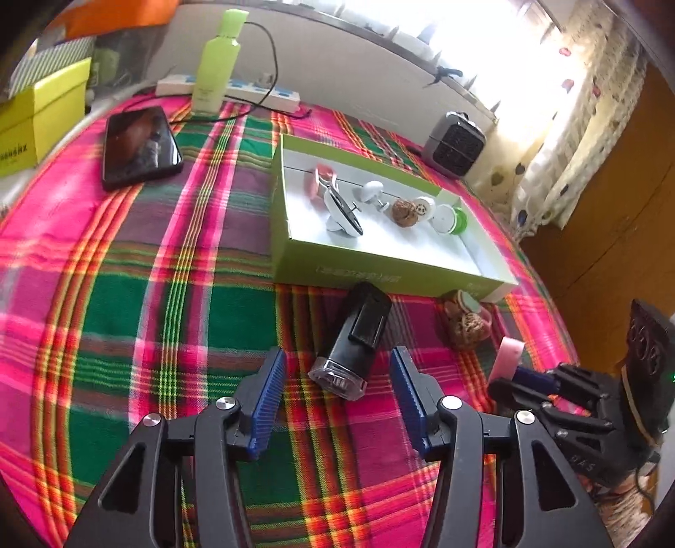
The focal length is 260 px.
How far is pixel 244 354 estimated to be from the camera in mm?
121

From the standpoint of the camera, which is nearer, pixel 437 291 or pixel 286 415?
pixel 286 415

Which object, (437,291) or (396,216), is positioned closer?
(437,291)

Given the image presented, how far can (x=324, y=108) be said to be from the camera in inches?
17.89

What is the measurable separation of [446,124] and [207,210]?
1.542 feet

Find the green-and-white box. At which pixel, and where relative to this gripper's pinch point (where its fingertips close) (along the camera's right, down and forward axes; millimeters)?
[380, 278], offset (28, -40, 36)

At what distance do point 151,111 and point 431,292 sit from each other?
363mm

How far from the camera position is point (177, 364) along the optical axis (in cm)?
10.3

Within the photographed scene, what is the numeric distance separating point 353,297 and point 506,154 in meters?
0.812

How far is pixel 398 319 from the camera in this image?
0.178 metres

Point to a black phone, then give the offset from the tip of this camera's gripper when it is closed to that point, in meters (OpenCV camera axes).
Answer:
[139,146], offset (-0.181, -0.164, 0.030)

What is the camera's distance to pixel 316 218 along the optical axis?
8.02 inches

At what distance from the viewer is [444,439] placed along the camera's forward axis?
64 millimetres

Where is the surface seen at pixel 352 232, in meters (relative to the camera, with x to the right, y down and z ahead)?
(0.012, -0.041, 0.193)

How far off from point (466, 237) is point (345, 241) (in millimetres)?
185

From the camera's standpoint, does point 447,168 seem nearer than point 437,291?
No

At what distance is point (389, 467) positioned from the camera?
11.2 cm

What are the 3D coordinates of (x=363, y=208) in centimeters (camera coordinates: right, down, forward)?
(2.5, -7.6, 24.5)

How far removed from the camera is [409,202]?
240 mm
